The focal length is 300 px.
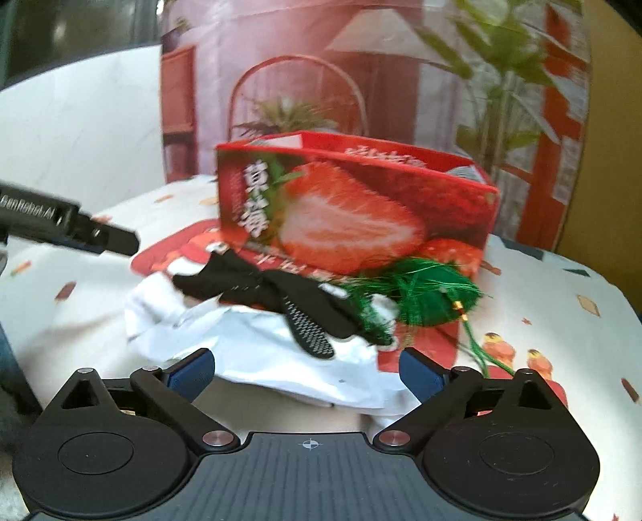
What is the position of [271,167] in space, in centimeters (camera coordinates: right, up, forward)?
(-3.7, 11.9, 30.4)

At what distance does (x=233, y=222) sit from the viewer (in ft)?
1.193

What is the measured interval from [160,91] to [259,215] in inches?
35.61

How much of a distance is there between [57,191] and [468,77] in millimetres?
1441

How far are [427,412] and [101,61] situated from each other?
1434 mm

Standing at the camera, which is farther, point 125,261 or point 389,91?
point 389,91

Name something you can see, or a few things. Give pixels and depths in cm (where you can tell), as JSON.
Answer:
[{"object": "white sock", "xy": [272, 349]}, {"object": "green tassel", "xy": [417, 298], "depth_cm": 24.7}, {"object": "black sock", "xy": [280, 296]}]

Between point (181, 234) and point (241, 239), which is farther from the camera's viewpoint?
point (181, 234)

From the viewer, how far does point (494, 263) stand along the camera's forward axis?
384 mm

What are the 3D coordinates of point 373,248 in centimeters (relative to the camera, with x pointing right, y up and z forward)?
(6.8, 3.1, 29.9)

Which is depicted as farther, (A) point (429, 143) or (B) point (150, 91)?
(B) point (150, 91)

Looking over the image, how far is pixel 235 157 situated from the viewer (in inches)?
12.47

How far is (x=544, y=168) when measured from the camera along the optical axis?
0.474 meters

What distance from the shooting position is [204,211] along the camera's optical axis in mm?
494

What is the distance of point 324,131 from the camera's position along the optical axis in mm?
687

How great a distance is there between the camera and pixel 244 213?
1.148ft

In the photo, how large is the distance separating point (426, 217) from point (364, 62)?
1.746ft

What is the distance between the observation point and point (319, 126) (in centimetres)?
68.5
